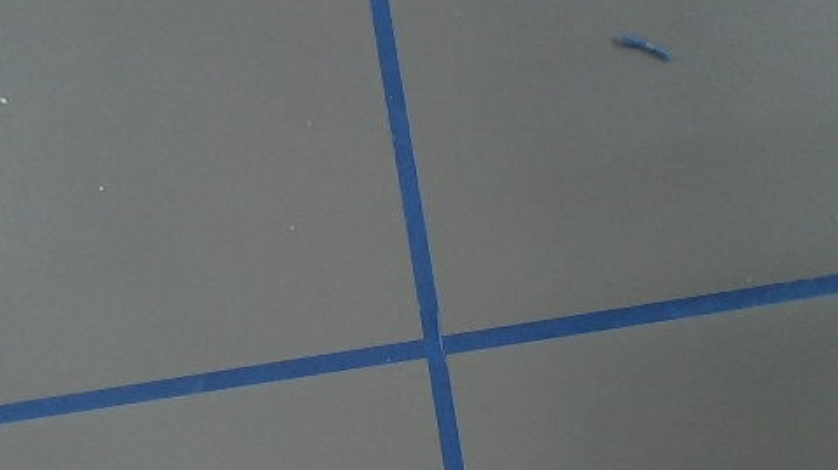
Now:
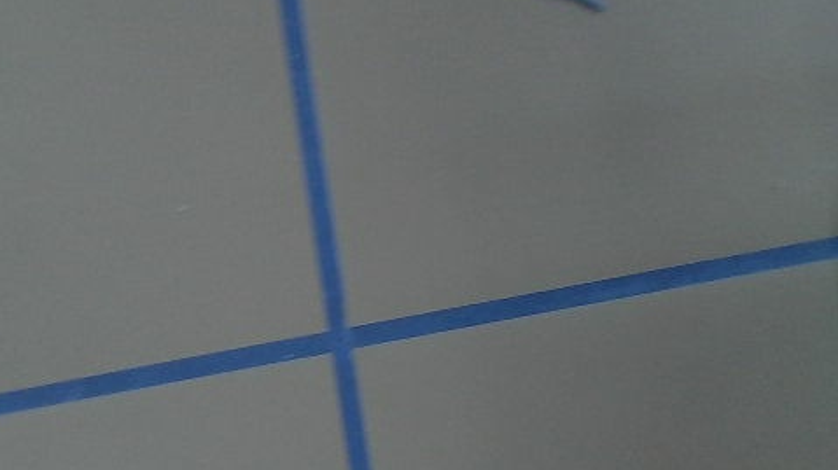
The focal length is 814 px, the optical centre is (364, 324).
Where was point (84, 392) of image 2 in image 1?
[207, 386]
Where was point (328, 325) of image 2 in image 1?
[423, 333]
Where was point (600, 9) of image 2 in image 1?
[669, 60]
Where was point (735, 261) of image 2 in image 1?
[797, 285]
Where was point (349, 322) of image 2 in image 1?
[442, 331]
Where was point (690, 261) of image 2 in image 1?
[755, 284]
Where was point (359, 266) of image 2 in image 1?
[453, 281]
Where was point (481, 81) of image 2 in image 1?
[568, 119]
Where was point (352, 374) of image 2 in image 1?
[446, 379]
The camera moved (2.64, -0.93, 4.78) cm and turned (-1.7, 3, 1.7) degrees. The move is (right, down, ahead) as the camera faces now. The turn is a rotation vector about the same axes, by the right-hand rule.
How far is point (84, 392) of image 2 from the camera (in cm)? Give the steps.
Match in image 1: (207, 386)
Lens distortion: small
With the camera's turn undone = (207, 386) rotated by (1.7, -3, -1.7) degrees = (164, 368)
Shift in x = 164 - 84 = 80 px
Pixels from centre = 164 - 364 = -200 px
Depth = (focal length * move right - pixels from centre * move ahead) / shift = (814 * 2.64 - (-200) * 4.78) / 80 = (2148.96 - (-956)) / 80 = 3104.96 / 80 = 38.8 cm
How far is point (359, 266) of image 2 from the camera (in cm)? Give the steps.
Match in image 1: (453, 281)
Lens distortion: small
With the camera's turn undone = (453, 281) rotated by (1.7, -3, -1.7) degrees = (409, 255)
Shift in x = 409 - 359 = 50 px
Pixels from centre = 409 - 364 = 45 px
Depth = (focal length * move right - pixels from centre * move ahead) / shift = (814 * 2.64 - 45 * 4.78) / 50 = (2148.96 - 215.1) / 50 = 1933.86 / 50 = 38.7 cm
